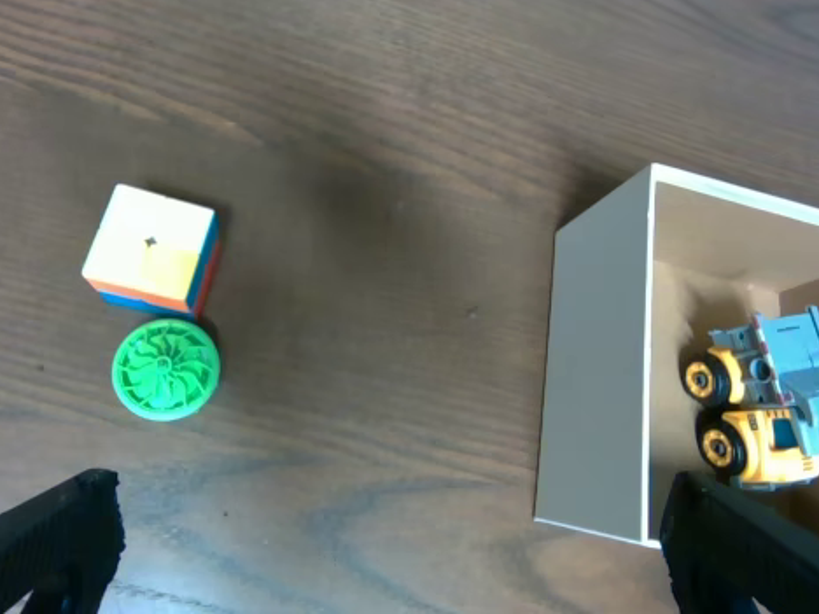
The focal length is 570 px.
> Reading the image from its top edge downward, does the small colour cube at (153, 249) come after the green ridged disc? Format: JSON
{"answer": "no"}
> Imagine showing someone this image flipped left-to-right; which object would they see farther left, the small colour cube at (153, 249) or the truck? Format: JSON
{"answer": "the truck"}
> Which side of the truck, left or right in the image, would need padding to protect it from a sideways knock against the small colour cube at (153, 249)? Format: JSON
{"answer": "left"}
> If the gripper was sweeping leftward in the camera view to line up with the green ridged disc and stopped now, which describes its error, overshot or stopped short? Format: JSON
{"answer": "stopped short"}
